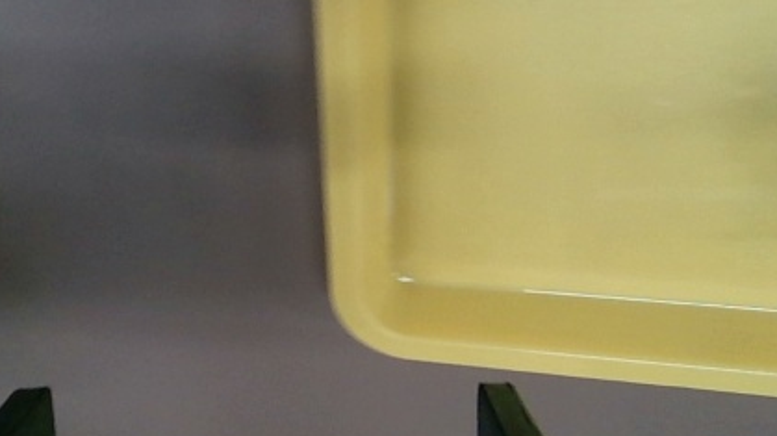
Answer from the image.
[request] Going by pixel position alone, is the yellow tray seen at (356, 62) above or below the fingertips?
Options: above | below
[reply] above
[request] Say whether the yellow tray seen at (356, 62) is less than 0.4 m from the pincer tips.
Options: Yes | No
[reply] Yes
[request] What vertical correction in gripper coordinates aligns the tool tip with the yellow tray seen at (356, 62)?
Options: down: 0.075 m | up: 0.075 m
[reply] up: 0.075 m
